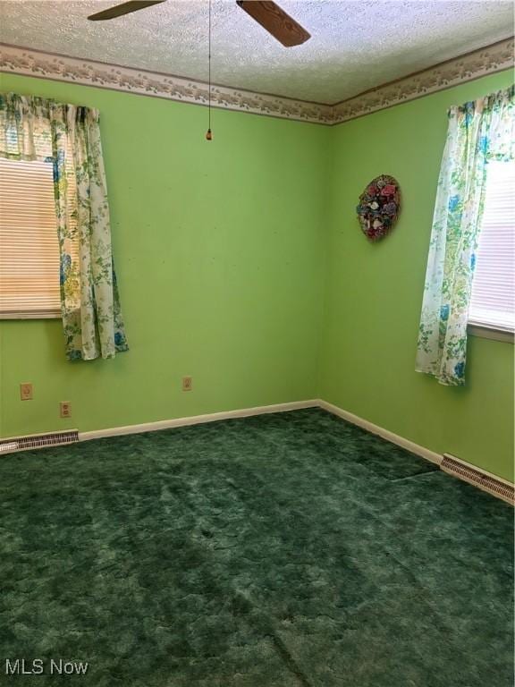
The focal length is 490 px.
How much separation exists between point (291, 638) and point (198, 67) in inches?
132

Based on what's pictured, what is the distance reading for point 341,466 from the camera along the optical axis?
3.29 metres

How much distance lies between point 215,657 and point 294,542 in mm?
775

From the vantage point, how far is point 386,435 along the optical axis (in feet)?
12.3

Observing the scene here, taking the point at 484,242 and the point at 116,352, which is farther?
the point at 116,352

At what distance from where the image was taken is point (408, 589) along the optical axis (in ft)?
6.90

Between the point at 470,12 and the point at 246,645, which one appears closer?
the point at 246,645

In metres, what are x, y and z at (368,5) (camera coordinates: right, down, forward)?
(0.54, -1.65, 2.37)

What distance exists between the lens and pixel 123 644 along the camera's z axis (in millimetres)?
1771

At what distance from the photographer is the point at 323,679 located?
1657 mm

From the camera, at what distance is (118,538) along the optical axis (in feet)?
7.88

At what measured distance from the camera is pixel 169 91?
3486 millimetres

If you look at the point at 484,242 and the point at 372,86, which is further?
the point at 372,86

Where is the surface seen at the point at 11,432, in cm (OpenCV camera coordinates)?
(-171, 62, 338)

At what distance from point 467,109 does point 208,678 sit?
3.13 meters

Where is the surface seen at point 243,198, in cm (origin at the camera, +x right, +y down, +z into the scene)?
(-11, -117, 392)

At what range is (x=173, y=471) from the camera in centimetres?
315

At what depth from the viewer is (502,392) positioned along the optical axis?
288cm

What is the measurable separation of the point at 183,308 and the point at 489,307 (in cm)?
218

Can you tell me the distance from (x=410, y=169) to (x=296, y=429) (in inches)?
83.8

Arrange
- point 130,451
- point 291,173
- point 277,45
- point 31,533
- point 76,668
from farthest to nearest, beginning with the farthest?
point 291,173, point 130,451, point 277,45, point 31,533, point 76,668

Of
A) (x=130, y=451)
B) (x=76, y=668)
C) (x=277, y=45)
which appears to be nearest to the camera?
(x=76, y=668)

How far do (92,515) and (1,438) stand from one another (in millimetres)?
1187
